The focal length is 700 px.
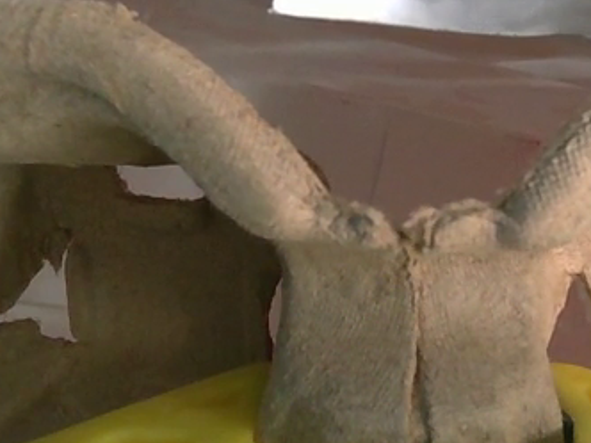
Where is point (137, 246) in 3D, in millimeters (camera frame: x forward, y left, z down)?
(100, 21, 3)

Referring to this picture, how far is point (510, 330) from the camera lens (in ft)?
0.22

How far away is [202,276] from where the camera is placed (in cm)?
9.8

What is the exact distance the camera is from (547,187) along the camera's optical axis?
0.06 m

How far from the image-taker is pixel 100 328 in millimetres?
105

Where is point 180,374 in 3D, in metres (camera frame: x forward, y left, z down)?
(0.102, 0.015, 0.021)

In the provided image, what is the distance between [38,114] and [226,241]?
2.9 centimetres

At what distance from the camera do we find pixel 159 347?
103 millimetres

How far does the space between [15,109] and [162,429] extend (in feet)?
0.12

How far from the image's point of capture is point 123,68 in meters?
0.07

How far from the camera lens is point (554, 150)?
0.196 ft

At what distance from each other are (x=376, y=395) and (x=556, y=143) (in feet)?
0.10

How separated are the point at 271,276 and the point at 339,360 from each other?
0.088 ft

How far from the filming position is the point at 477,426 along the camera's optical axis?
0.215ft

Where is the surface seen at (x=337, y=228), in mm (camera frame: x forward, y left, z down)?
(64, -4, 1)

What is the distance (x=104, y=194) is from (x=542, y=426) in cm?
6.5

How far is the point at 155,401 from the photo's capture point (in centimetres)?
8.3
